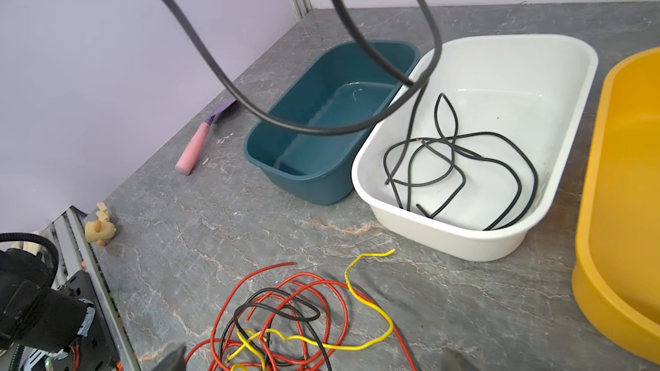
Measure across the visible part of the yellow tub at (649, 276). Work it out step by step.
Physical size ≈ 23.2 cm
Edges: (649, 50), (649, 359)
Size in pixels = 359 - 50 = 309 px
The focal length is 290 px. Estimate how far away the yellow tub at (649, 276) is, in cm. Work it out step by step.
Depth = focal length * physical size / size in pixels = 290 * 23.2 / 309 = 21.8 cm
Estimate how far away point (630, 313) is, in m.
0.158
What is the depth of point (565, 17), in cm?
40.4
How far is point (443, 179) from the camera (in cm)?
32.3
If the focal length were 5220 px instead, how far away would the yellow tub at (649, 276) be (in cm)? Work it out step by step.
Depth = focal length * physical size / size in pixels = 5220 * 23.2 / 309 = 391.9 cm
